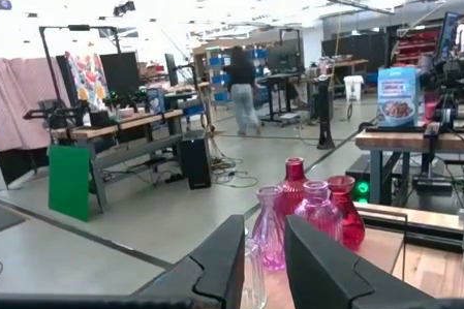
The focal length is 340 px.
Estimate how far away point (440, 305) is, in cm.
3.9
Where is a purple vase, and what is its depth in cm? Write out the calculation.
Position in the image: (269, 226)
Endpoints: (266, 186), (269, 270)
Apparent size = sqrt((269 - 266)^2 + (270 - 186)^2) = 84 px
Actual size ≈ 11.2 cm
Depth = focal length * actual size / apparent size = 340 * 11.2 / 84 = 45.3 cm
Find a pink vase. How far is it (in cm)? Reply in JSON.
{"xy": [316, 210], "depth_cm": 40.0}
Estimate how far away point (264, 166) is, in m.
4.31
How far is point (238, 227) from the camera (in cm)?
9.4
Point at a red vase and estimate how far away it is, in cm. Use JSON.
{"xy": [342, 183], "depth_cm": 46.8}
